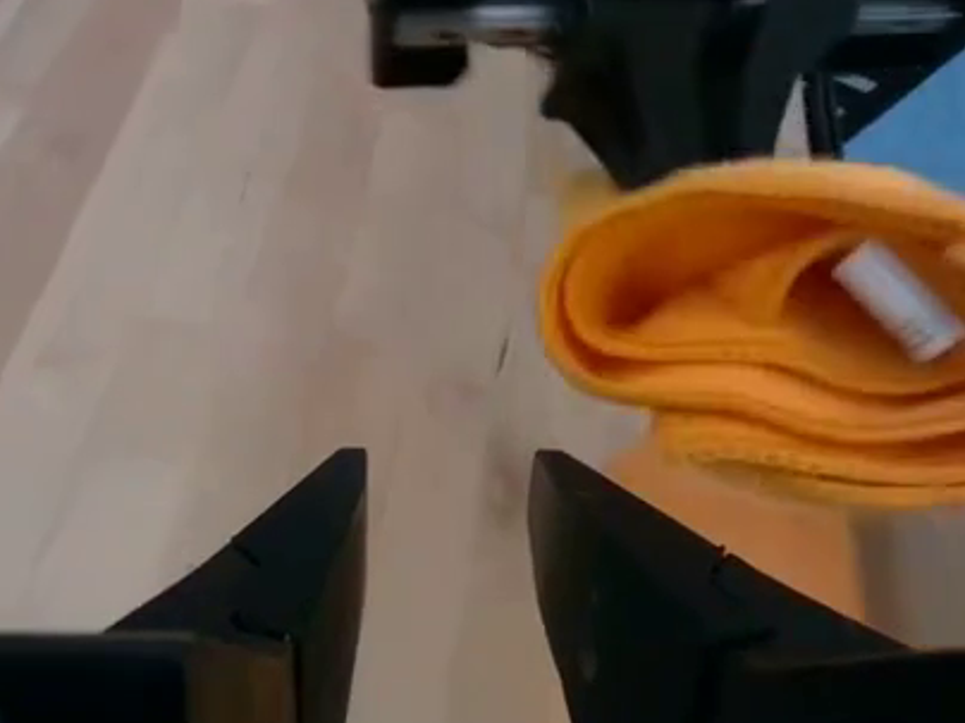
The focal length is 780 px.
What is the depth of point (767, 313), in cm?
12.8
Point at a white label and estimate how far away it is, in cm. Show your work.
Position in the image: (875, 275)
Edge pixels: (852, 254), (946, 349)
Size in the image = √((946 - 852)² + (349 - 254)²) = 134 px
Real size ≈ 2.0 cm
Distance = focal length · real size / size in the image = 780 · 2.0 / 134 = 11.6 cm
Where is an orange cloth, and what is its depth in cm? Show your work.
Position in the image: (703, 325)
Edge pixels: (815, 500), (853, 166)
Size in the image = √((853 - 815)² + (500 - 166)²) = 336 px
Real size ≈ 5.4 cm
Distance = focal length · real size / size in the image = 780 · 5.4 / 336 = 12.5 cm
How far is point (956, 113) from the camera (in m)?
2.60
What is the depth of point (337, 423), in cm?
39.0
